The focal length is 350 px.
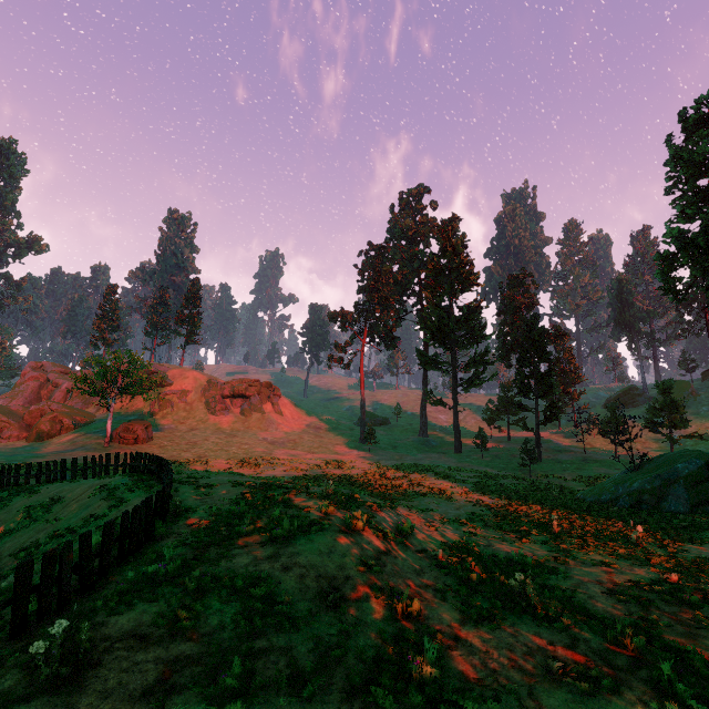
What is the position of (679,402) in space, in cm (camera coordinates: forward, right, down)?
(3612, 3313, 491)

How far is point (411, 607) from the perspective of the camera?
7.82 m

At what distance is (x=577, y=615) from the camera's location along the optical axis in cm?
804

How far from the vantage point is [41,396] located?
2169 inches

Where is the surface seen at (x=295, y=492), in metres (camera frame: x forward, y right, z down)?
(14.22, -2.38, 5.53)

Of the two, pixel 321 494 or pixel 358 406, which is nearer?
pixel 321 494

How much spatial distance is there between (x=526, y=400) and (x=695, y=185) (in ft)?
186

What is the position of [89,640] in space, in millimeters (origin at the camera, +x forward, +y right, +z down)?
(5734, -4292, 4632)

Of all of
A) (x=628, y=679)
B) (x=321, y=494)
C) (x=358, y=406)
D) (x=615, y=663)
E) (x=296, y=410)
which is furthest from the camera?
(x=358, y=406)

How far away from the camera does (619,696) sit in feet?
18.5

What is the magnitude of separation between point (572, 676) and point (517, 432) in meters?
63.0

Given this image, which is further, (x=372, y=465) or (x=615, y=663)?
(x=372, y=465)

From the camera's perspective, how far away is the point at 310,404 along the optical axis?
256ft

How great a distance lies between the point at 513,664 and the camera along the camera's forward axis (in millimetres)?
6367

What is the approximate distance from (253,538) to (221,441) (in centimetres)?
3538

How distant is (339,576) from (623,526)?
1458 centimetres

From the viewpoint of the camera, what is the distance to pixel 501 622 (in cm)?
770

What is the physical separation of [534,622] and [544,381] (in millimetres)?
34577

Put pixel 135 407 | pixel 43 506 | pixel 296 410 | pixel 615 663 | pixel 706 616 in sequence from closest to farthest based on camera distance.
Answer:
pixel 615 663
pixel 706 616
pixel 43 506
pixel 135 407
pixel 296 410

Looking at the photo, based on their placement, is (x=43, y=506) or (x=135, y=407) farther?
(x=135, y=407)

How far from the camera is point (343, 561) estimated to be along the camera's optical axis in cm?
890

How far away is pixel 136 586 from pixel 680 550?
17.2 meters

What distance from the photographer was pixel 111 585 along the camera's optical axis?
25.3 ft
